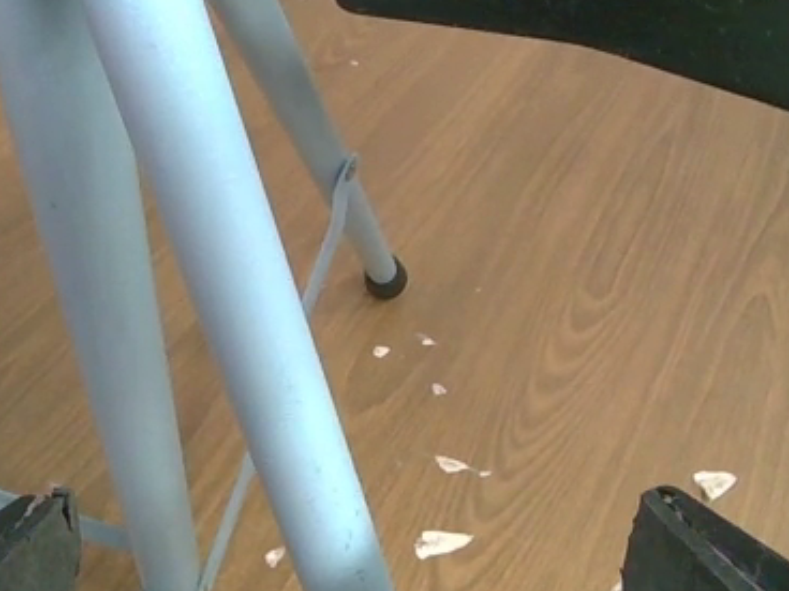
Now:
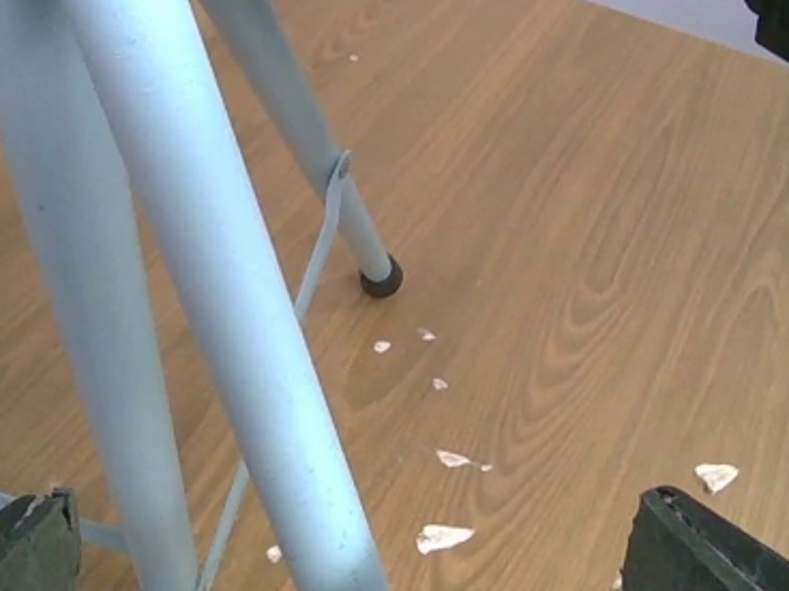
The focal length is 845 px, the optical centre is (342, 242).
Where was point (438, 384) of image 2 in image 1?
[437, 389]
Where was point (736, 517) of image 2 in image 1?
[735, 519]
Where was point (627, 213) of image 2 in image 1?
[626, 219]
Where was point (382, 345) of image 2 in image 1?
[381, 350]
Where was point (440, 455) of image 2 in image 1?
[439, 460]
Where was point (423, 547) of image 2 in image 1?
[421, 552]
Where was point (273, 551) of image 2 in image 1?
[272, 555]
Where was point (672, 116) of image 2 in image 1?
[672, 123]
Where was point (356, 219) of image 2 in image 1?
[362, 221]
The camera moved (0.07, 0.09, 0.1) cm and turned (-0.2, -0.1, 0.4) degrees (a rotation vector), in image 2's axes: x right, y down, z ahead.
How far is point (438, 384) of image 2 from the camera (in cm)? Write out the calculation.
In image 1: (437, 389)
Lens distortion: small
Corrected for the turn = (437, 389) rotated by (0.2, 0.1, -0.4) degrees = (439, 385)
Disparity in x = 439 - 438 = 1 px, too small to triangulate
Estimated depth ≈ 36.8 cm
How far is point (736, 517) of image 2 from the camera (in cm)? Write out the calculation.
In image 1: (735, 519)
Lens distortion: small
Corrected for the turn = (735, 519) rotated by (0.2, 0.1, -0.4) degrees = (738, 513)
Disparity in y = 513 - 517 = -4 px, too small to triangulate
Estimated depth ≈ 33.3 cm
